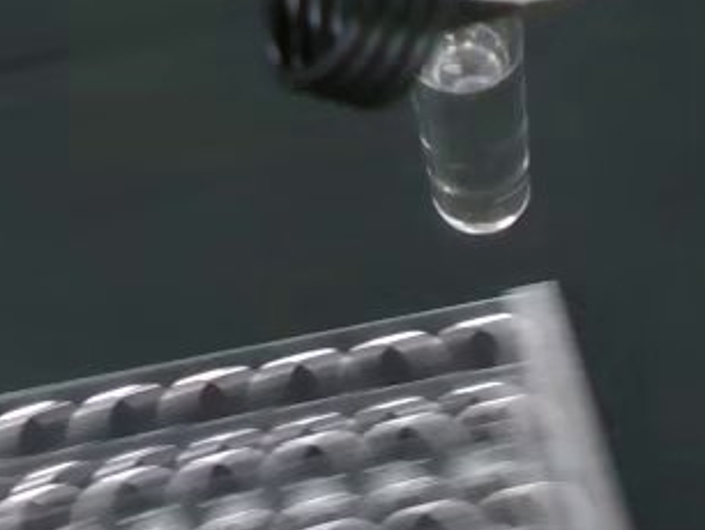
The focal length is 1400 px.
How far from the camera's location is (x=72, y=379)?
1.510 feet

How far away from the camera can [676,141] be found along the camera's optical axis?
49.8cm

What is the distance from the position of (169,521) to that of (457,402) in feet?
0.30

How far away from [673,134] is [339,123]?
0.12 meters

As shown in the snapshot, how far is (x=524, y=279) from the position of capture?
1.536 ft

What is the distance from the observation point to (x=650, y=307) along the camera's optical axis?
46.0 cm

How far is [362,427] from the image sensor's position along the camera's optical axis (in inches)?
16.50

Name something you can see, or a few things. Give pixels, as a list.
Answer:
- test tube (478, 134)

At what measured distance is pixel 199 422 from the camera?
41.5cm

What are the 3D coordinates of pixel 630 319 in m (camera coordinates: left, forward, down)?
(-0.087, 0.458, 0.017)

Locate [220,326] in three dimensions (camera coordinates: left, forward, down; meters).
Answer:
(0.044, 0.471, 0.021)

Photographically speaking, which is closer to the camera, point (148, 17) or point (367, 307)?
point (367, 307)

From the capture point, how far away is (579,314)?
459 millimetres

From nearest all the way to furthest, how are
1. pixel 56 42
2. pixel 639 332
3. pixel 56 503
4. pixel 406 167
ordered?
pixel 56 503 → pixel 639 332 → pixel 406 167 → pixel 56 42

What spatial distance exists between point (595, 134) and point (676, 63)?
1.75 inches

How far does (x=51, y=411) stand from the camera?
39.3cm

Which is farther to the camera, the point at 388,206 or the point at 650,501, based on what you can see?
the point at 388,206

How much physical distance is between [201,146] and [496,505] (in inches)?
7.18
